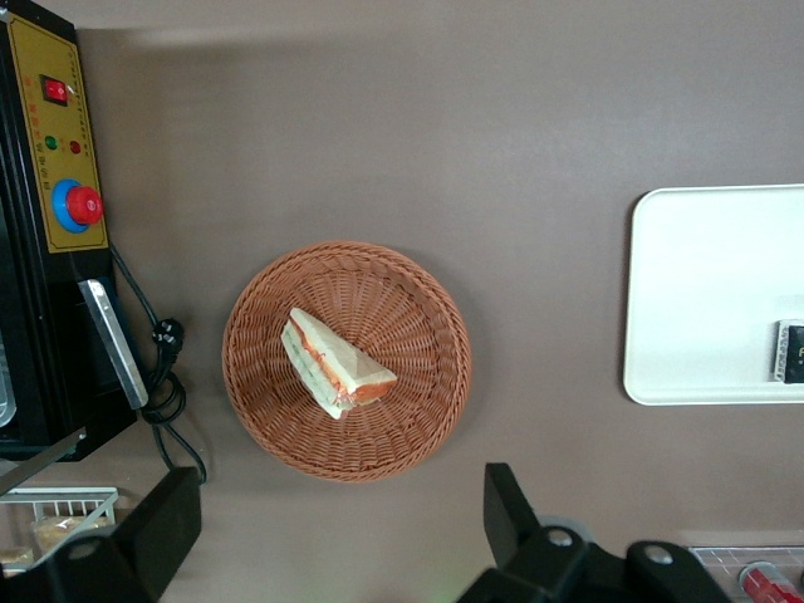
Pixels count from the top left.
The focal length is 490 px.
I need the width of the basket. [cm] Answer in JSON.

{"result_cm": 30}

What is the Euclidean distance between the basket at column 415, row 427 and the tray at column 704, row 302? [cm] Answer in JSON.

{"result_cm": 38}

